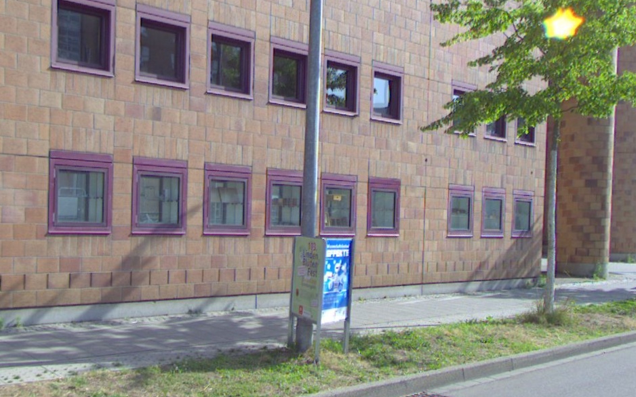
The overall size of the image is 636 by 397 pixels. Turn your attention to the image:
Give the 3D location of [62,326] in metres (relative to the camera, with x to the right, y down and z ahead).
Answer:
(-3.10, 1.49, 7.76)

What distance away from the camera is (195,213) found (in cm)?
956

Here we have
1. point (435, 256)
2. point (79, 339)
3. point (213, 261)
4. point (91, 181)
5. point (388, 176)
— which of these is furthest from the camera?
point (435, 256)

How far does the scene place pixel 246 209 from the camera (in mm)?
10240

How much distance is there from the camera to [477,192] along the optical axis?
14.6 meters

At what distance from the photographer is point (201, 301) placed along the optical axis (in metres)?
9.63

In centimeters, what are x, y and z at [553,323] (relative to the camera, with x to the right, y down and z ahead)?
(344, 181, 1066)

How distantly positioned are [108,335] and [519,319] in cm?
629

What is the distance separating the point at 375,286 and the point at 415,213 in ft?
5.55

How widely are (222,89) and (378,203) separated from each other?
4381 mm

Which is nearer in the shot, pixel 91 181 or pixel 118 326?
pixel 118 326

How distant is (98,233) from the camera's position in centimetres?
847

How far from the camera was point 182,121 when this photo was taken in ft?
30.9

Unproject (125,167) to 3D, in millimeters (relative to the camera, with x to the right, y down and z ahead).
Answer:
(-2567, -403, 8757)

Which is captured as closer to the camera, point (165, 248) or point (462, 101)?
point (165, 248)

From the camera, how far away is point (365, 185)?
12.2 meters

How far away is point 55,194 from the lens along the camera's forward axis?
317 inches

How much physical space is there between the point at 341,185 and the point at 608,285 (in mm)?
7841

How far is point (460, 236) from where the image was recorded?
46.7 ft

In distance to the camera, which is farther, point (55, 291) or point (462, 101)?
point (462, 101)

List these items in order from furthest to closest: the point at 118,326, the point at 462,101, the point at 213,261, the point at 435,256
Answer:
1. the point at 435,256
2. the point at 462,101
3. the point at 213,261
4. the point at 118,326

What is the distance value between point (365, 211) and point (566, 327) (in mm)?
3611

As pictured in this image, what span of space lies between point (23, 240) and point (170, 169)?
2322 mm
